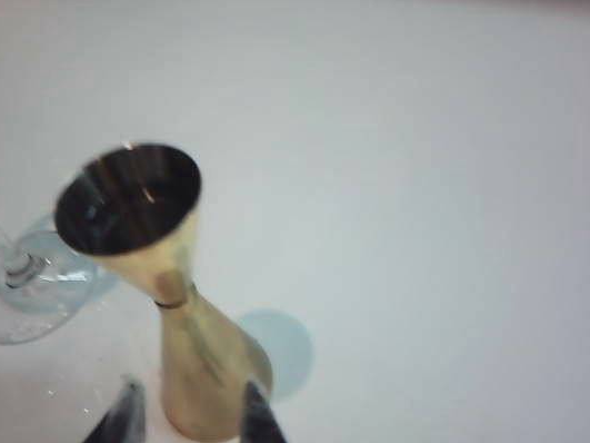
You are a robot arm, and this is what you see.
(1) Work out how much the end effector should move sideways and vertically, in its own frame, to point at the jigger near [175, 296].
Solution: left: 0.014 m / down: 0.034 m
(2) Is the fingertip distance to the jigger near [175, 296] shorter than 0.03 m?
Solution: no
